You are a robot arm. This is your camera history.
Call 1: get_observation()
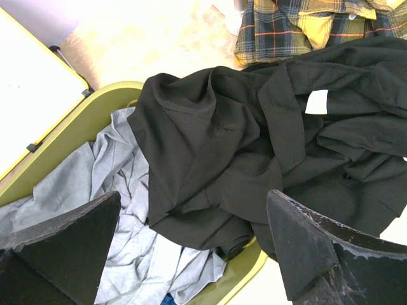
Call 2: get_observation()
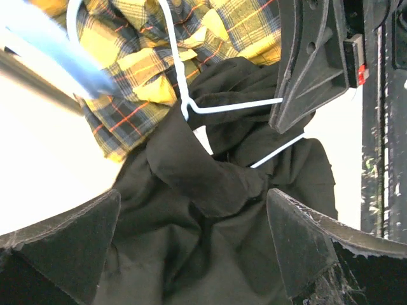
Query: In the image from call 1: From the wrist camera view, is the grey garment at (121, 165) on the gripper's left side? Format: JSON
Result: {"estimate": true}
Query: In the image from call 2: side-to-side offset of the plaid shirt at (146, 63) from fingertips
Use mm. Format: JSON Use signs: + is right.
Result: {"right_mm": -74}
